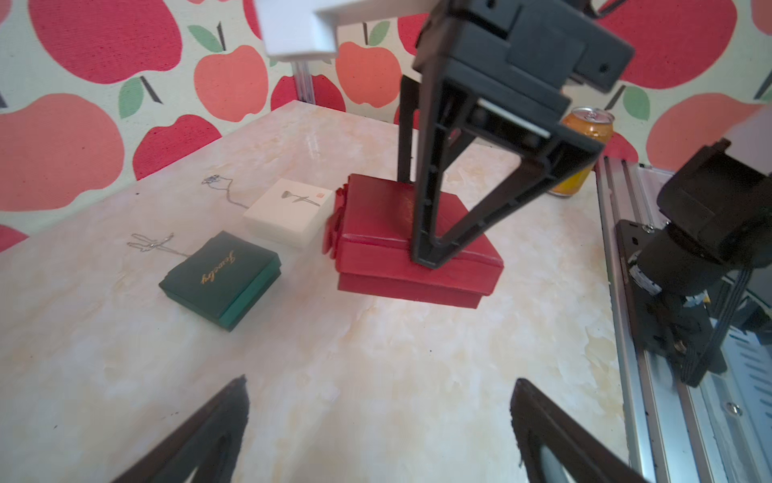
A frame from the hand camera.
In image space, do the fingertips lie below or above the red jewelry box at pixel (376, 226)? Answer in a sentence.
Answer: The fingertips appear below the red jewelry box at pixel (376, 226) in the photo.
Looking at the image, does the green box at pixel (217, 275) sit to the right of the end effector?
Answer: no
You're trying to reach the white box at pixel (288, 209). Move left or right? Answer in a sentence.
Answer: The side of the gripper that the white box at pixel (288, 209) is on is the left.
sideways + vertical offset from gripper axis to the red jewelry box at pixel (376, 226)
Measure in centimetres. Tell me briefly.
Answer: The gripper should go 0.3 centimetres left and 3.1 centimetres up.
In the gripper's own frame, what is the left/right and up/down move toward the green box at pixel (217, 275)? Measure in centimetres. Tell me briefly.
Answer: It's 17.0 centimetres left and 7.5 centimetres down.
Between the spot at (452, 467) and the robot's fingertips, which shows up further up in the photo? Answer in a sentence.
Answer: The robot's fingertips are further up in the photo.
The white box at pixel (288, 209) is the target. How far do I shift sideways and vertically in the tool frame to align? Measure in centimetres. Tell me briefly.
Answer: It's 12.2 centimetres left and 4.5 centimetres down.
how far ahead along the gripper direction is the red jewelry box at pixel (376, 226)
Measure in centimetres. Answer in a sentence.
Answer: The along-axis distance from the fingertips to the red jewelry box at pixel (376, 226) works out to 6.1 centimetres.
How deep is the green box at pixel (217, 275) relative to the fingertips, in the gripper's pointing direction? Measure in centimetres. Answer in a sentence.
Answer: Moving straight along its axis, the tool tip reaches the level of the green box at pixel (217, 275) after 17.2 centimetres.
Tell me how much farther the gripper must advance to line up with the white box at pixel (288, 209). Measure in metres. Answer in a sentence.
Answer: The approach depth from the fingertips to the white box at pixel (288, 209) is about 0.272 metres.
